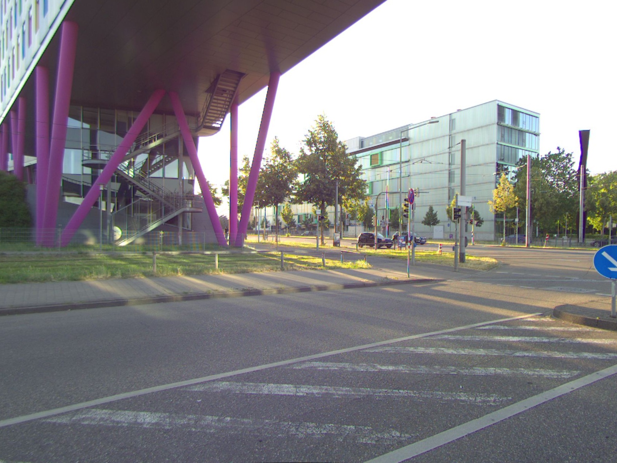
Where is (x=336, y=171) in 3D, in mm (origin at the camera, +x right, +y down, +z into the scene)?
(2763, -5716, 37814)

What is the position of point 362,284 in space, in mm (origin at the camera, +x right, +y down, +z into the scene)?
(1706, 1615, 12109)

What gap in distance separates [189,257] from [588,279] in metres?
17.2

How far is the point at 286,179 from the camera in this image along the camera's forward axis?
1873 inches

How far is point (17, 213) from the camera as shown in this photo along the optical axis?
28.6m

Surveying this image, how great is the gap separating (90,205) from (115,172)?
181 inches

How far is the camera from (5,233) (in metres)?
27.0

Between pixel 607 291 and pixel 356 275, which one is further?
pixel 356 275

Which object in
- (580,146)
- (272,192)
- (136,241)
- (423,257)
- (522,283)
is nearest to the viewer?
(522,283)

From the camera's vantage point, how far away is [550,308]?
7646 mm

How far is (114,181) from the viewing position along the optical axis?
33685 millimetres

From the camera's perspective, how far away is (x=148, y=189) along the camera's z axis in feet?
103

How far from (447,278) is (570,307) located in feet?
21.6

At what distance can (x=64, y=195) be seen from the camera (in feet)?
108

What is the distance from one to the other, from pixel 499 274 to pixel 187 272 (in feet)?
39.6

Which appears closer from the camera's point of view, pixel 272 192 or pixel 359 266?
pixel 359 266

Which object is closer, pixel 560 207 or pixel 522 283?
pixel 522 283

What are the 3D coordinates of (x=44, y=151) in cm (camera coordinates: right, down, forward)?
(-1796, -522, 2543)

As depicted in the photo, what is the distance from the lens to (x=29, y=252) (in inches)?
752

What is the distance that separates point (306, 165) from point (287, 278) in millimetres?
26855

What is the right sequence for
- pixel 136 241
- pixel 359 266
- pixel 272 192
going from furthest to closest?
1. pixel 272 192
2. pixel 136 241
3. pixel 359 266

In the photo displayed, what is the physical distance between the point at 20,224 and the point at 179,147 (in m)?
13.1

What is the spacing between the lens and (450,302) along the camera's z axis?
28.5 ft
